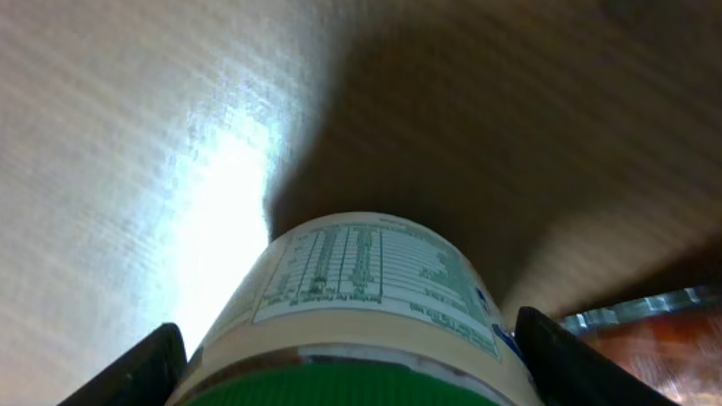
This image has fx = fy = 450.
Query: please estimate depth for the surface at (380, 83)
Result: 10.6 cm
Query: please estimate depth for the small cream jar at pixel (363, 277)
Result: 7.7 cm
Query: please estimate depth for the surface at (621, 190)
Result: 11.1 cm
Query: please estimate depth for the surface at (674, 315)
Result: 10.5 cm
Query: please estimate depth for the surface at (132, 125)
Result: 11.4 cm
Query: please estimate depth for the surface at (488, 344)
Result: 7.3 cm
